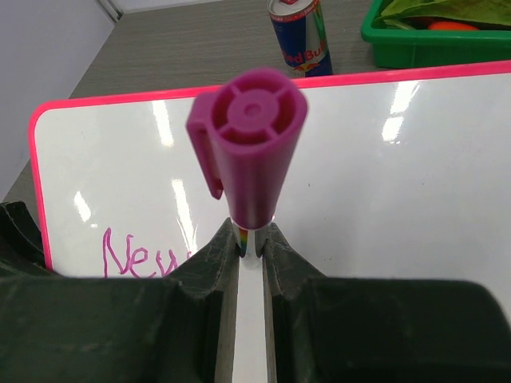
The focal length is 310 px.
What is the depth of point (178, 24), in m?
0.608
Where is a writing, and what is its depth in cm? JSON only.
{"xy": [137, 257], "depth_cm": 21.9}
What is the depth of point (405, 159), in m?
0.162
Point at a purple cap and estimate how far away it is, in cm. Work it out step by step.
Location: (243, 125)
Edge pixels: (186, 125), (290, 159)
Size in the image = √((290 − 186)² + (159 − 125)²) = 109 px
Real size ≈ 1.7 cm
Distance from the camera = focal length × real size / size in the image = 310 × 1.7 / 109 = 4.8 cm
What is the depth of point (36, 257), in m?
0.247
